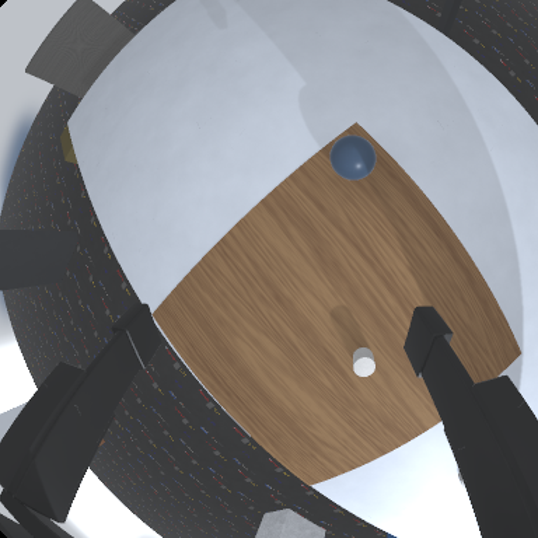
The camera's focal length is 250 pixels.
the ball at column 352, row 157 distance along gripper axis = 14 cm
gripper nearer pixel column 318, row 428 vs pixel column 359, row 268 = Pixel column 359, row 268
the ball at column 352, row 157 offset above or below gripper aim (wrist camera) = 7 cm up
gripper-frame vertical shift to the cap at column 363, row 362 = 11 cm down
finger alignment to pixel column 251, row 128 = 5 cm left and 11 cm up
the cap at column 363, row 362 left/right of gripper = Right
